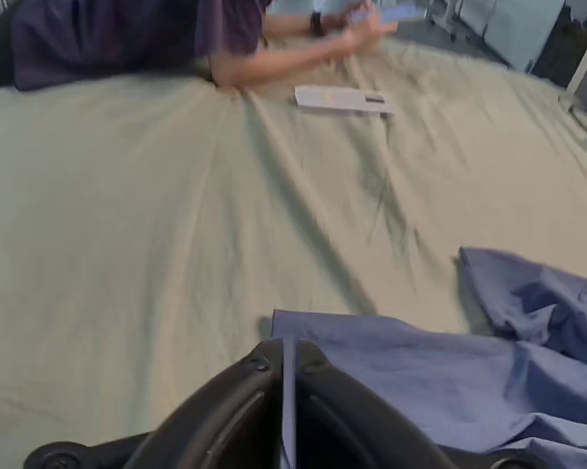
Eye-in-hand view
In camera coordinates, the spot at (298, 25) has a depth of 62.1cm.
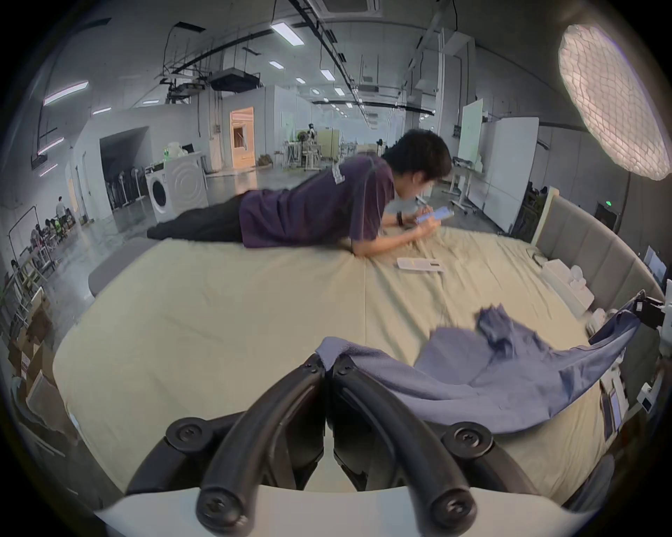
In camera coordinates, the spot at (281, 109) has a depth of 500.1cm.
